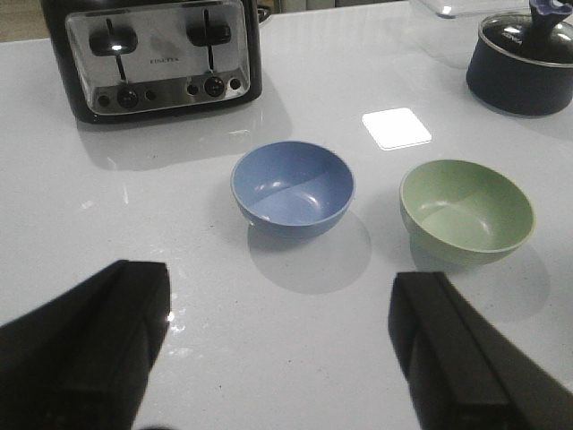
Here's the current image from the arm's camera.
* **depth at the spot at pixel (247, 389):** 37 centimetres
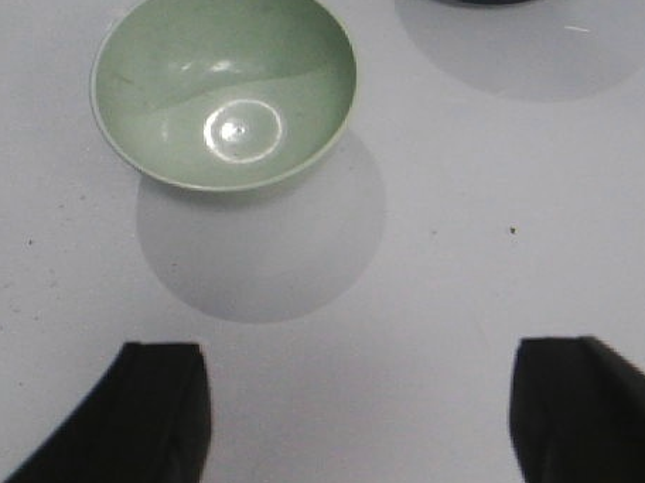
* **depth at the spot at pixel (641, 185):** 39 centimetres
